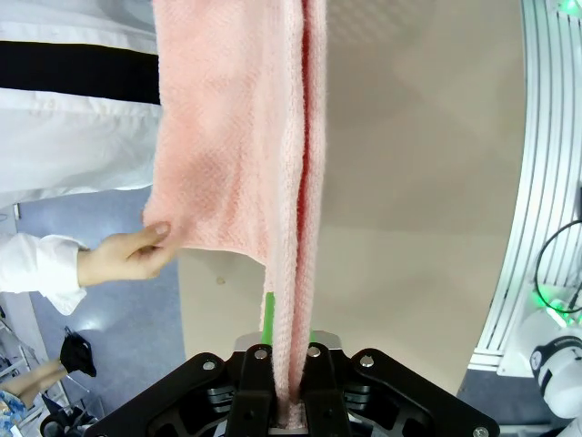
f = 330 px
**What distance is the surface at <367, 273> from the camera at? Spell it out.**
Fifty-three centimetres.

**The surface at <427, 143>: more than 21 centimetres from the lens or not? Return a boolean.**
True

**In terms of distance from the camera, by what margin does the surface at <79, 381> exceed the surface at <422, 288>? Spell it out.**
Two hundred four centimetres.

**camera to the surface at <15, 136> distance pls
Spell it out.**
Thirty centimetres.

